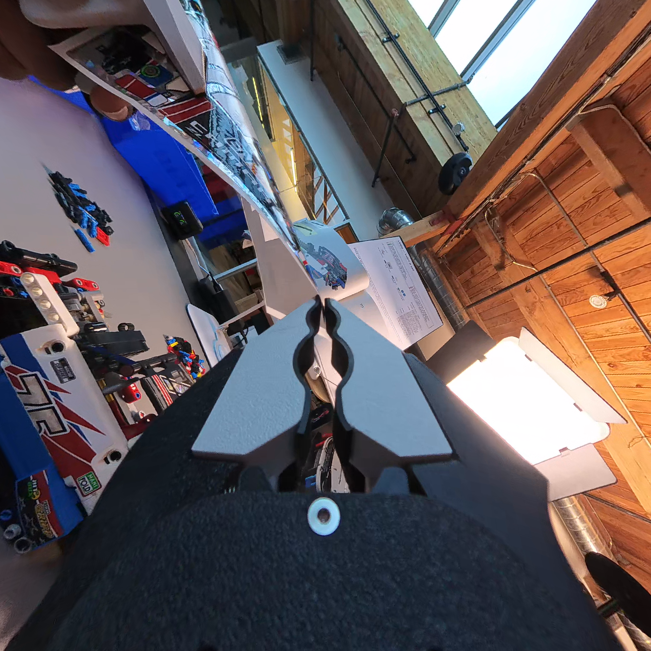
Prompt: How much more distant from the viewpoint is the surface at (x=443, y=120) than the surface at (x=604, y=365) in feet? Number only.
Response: 1.9

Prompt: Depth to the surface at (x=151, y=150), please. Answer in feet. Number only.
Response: 1.7

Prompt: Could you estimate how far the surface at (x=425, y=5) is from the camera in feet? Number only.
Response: 12.2

